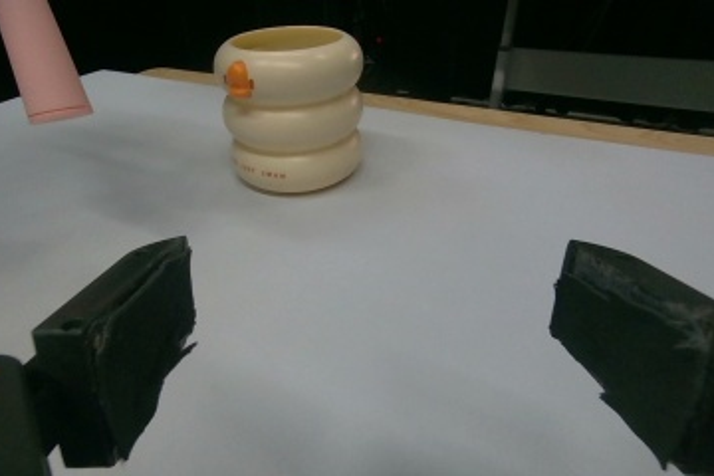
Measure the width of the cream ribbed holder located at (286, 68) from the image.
96 millimetres wide.
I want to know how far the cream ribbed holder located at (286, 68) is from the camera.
I'd say 260 millimetres.
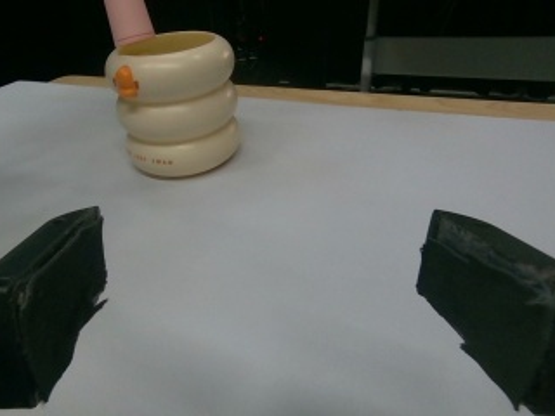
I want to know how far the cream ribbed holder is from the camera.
I'd say 263 millimetres.
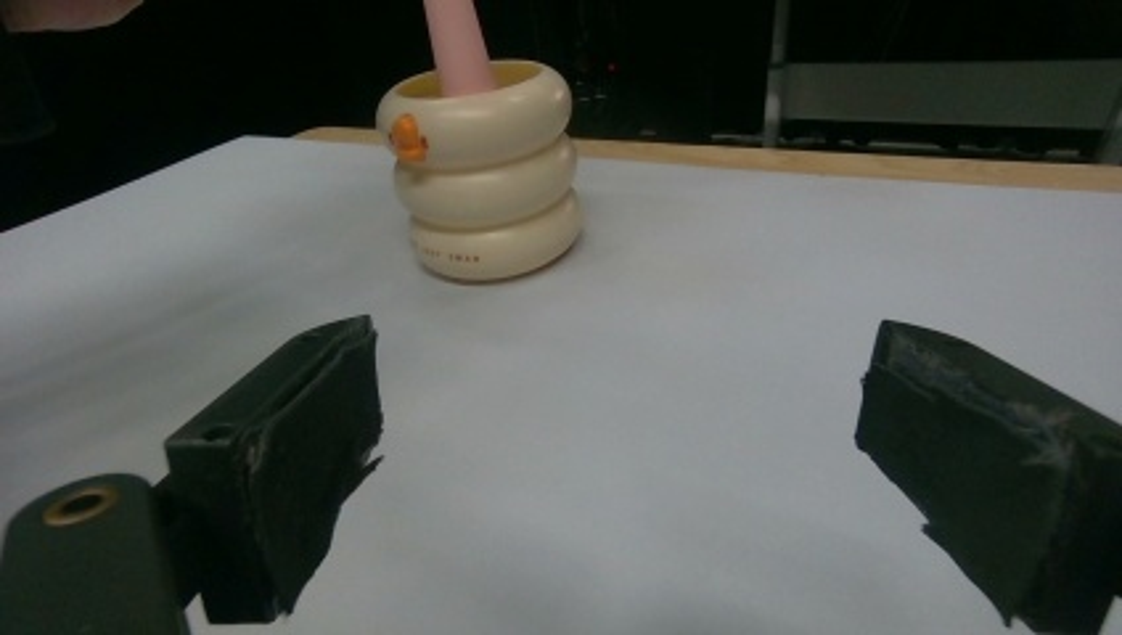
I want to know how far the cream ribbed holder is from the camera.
I'd say 282 millimetres.
